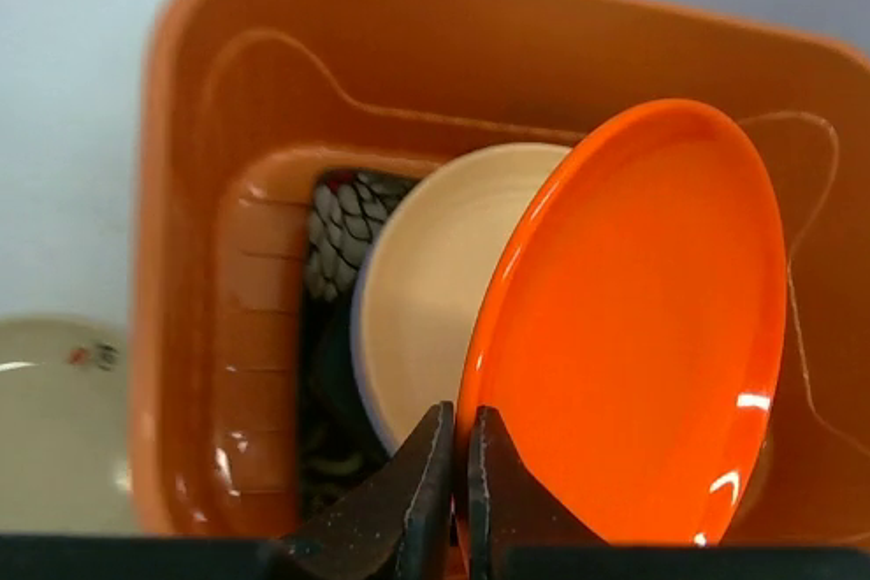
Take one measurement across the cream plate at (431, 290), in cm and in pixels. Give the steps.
Physical size ≈ 14.9 cm
Opposite edges: (369, 419), (492, 148)
Size in pixels = sqrt((492 - 369)^2 + (419 - 148)^2) = 298 px
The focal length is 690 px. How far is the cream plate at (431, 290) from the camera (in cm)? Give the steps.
Distance = focal length * physical size / size in pixels = 690 * 14.9 / 298 = 34.5 cm
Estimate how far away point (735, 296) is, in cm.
23.5
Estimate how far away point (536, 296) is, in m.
0.168
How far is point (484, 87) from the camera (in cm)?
36.7
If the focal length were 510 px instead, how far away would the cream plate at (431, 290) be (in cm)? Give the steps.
Distance = focal length * physical size / size in pixels = 510 * 14.9 / 298 = 25.5 cm
